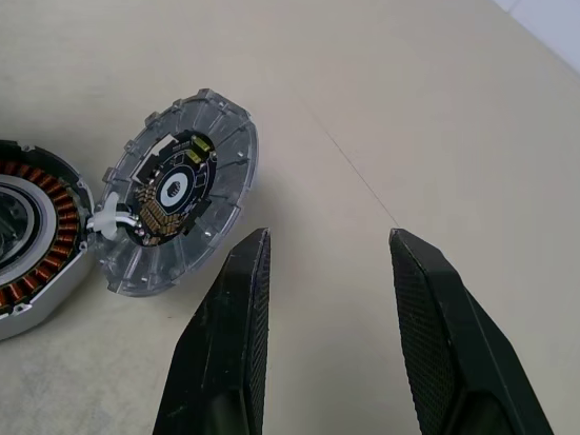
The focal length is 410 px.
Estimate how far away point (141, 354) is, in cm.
18.1
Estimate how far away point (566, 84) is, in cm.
46.7
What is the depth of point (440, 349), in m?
0.068
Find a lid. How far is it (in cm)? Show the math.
Location: (178, 186)
Edges: (108, 283), (236, 105)
Size in the image = √((236 − 108)² + (283 − 105)²) = 219 px
True size ≈ 8.8 cm
Depth = focal length × true size / size in the image = 410 × 8.8 / 219 = 16.5 cm
